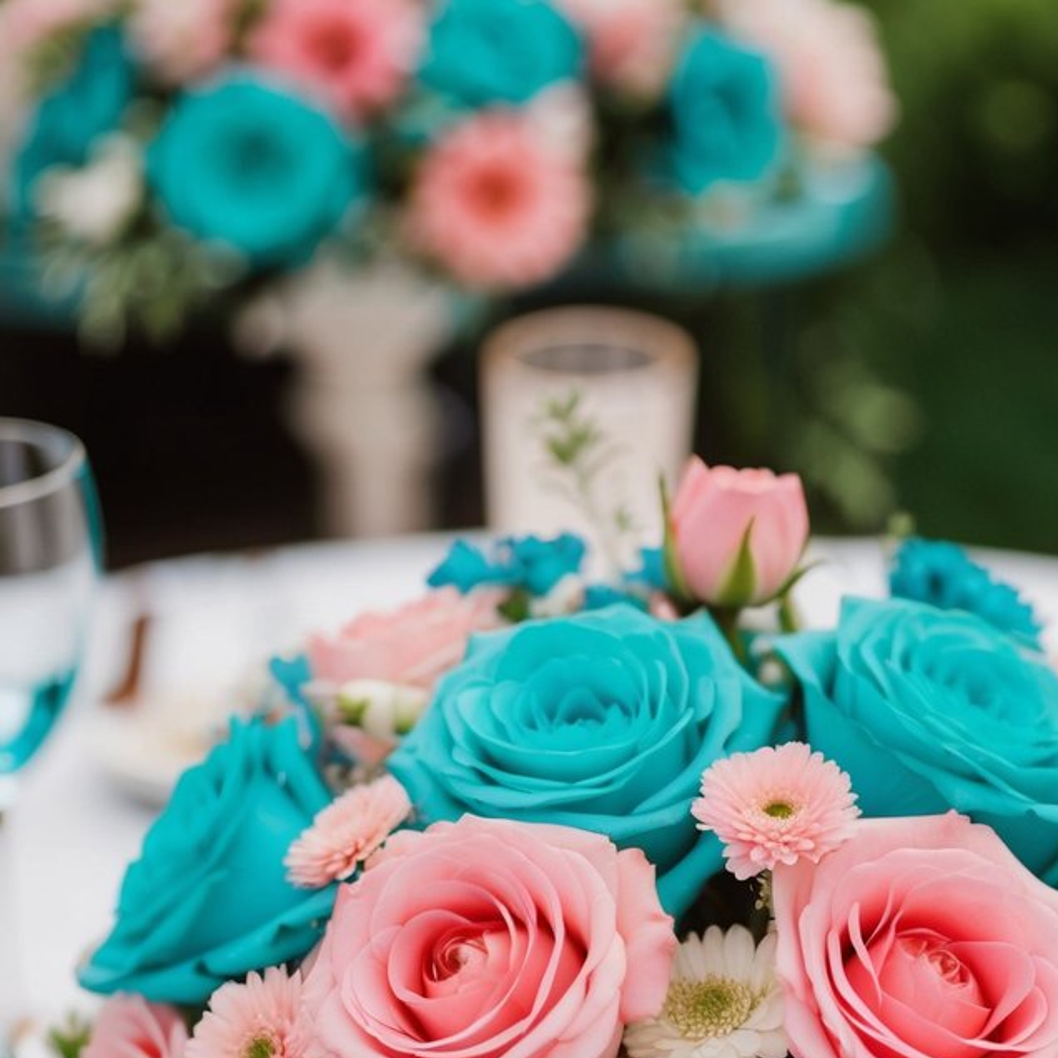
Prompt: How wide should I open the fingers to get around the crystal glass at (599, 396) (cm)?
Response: Maybe 8 cm.

